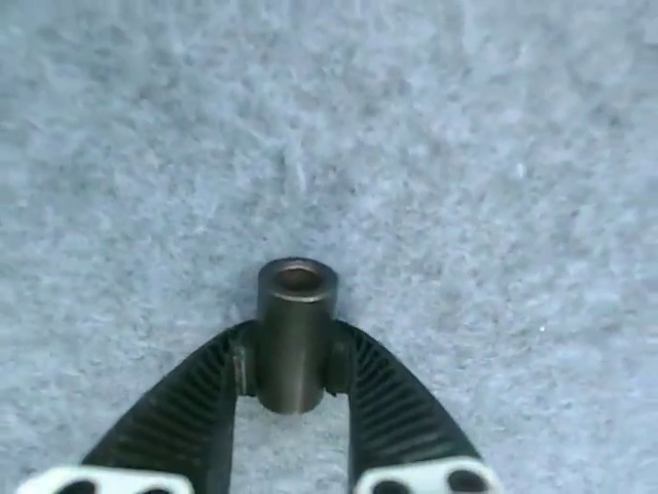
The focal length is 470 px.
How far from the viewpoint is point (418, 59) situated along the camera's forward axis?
89 mm

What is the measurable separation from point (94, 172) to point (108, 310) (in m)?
0.04

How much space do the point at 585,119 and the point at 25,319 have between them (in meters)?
0.14

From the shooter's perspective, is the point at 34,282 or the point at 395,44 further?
the point at 34,282

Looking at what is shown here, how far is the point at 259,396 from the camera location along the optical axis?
4.49 inches

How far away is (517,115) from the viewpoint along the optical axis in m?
0.09

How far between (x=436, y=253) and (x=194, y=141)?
0.196ft

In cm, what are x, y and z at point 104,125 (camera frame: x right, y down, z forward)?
(-4.4, -2.3, 9.6)

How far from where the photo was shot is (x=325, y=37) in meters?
0.09

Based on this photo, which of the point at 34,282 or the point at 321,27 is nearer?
the point at 321,27

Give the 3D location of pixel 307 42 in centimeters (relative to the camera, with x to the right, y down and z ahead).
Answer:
(-0.2, -3.7, 8.8)

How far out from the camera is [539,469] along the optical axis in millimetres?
146

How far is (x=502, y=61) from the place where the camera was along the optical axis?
0.09m

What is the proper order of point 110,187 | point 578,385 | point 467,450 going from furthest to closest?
point 578,385 → point 110,187 → point 467,450

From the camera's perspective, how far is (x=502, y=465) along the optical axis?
14.6 cm

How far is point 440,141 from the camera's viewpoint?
97 millimetres

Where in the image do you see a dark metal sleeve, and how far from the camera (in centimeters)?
[296, 330], 10.1 centimeters
